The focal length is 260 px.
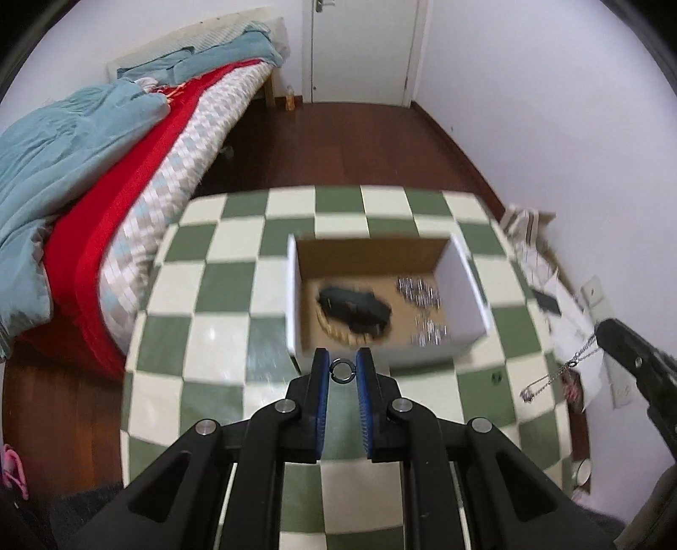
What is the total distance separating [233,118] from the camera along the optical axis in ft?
2.28

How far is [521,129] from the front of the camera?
29.82 inches

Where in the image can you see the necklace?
(559, 375)

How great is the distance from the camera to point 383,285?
308 millimetres

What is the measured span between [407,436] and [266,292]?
0.854 feet

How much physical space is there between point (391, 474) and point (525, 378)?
7.82 inches

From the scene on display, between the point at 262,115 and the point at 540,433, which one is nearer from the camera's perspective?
the point at 540,433

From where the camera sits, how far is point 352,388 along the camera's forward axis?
0.801ft

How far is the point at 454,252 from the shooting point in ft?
0.86

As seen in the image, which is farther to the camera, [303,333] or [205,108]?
[205,108]

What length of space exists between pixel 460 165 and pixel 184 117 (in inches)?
56.30

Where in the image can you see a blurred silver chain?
(419, 291)

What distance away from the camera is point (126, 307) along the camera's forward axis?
28.3 cm

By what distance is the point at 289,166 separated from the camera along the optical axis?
46.50 inches

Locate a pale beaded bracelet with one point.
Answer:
(334, 332)

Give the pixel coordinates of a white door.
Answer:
(360,51)

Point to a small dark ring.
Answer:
(342, 370)

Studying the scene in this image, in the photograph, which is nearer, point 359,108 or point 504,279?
point 504,279

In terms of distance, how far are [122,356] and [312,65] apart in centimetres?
216.7

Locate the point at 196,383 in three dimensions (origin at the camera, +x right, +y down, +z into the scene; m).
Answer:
(-0.153, 0.102, 0.232)

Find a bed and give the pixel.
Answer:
(127, 178)

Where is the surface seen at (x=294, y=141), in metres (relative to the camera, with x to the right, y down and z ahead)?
(-0.267, -0.854, 1.335)

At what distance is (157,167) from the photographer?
0.41 meters
